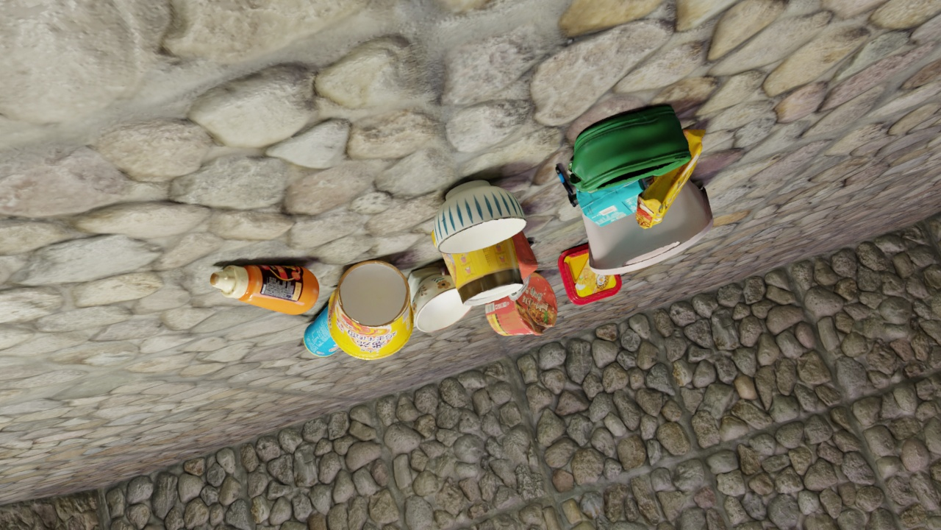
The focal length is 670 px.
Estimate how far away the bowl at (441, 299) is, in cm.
114.9
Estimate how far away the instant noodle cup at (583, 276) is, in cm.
140.4
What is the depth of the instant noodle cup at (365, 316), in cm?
103.3
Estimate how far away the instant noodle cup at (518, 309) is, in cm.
147.9
